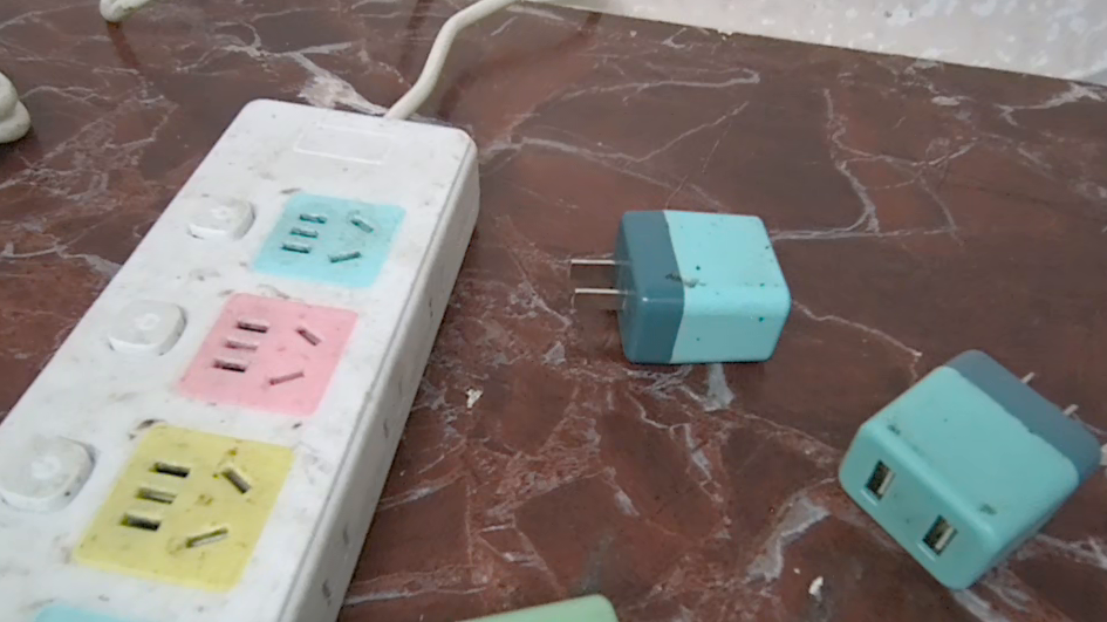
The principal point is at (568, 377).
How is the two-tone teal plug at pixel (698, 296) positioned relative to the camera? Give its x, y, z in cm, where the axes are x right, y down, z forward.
[4.2, -2.6, 22.0]

